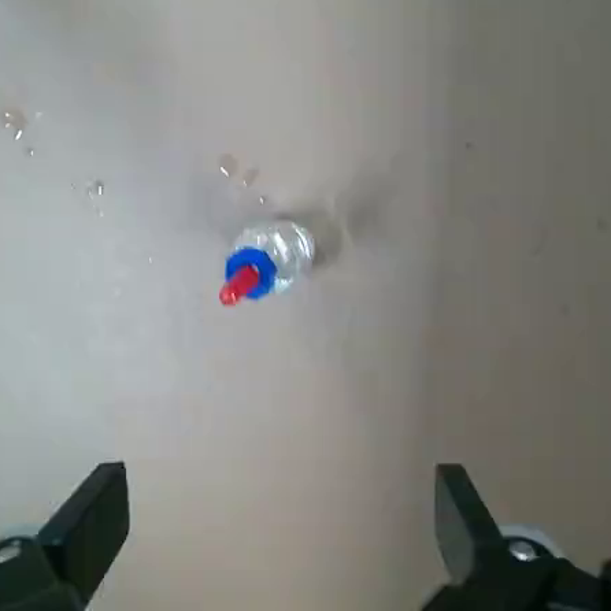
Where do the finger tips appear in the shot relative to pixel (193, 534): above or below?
above
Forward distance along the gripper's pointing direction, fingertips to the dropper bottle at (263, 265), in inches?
8.3 inches
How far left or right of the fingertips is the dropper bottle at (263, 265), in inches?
left 1.0 inches
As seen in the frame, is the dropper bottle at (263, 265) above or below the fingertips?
above
